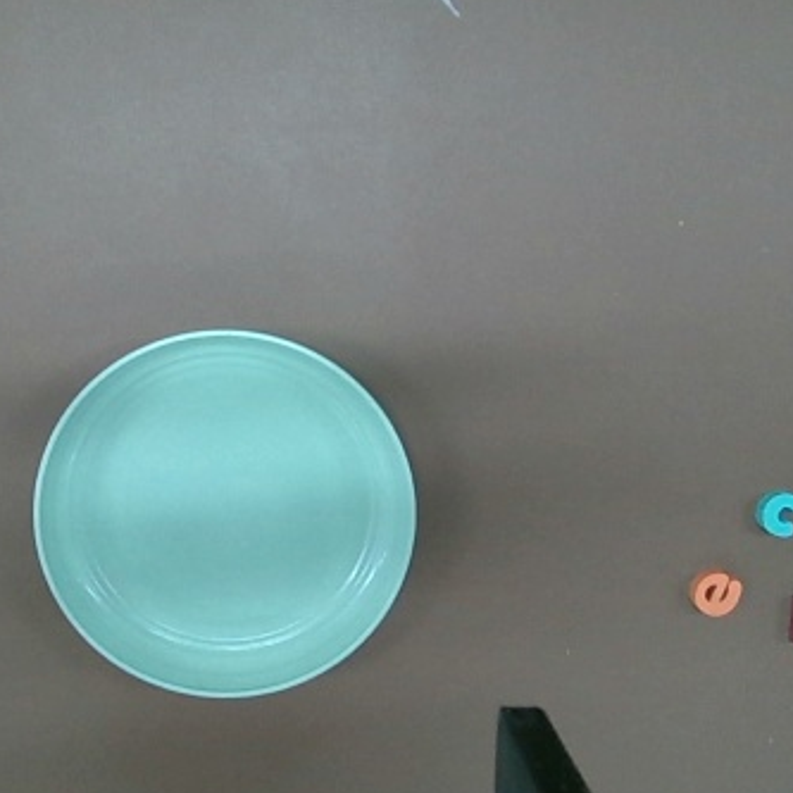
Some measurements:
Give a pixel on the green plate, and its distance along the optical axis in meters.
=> (222, 513), 0.503 meters
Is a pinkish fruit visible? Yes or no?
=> no
